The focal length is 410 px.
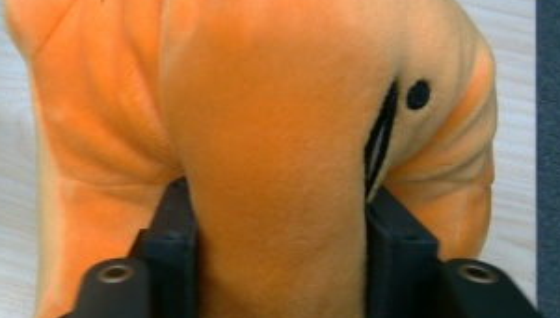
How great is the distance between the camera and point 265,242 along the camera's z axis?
7.1cm

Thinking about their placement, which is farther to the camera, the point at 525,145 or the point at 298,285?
the point at 525,145

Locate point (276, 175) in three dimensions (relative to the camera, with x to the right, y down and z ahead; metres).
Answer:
(-0.001, 0.003, 0.067)

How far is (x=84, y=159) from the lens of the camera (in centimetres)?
8.9

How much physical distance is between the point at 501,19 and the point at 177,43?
0.666 ft

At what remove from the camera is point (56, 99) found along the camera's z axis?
0.086 metres

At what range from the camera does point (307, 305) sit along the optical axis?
2.94 inches

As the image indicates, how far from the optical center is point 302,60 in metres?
0.062

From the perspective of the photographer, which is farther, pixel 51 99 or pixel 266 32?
pixel 51 99

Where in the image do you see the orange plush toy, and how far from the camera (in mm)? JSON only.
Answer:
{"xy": [261, 144], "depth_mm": 66}

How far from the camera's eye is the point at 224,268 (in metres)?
0.074

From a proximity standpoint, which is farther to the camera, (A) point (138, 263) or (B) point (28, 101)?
(B) point (28, 101)

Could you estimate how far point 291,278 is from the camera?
0.073 metres

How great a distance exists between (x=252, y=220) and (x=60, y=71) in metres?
0.056

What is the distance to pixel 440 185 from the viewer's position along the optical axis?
9.6cm

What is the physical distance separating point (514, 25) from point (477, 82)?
16.2 cm

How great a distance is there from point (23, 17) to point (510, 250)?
187 millimetres

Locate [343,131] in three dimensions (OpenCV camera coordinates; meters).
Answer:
(0.010, -0.004, 0.066)
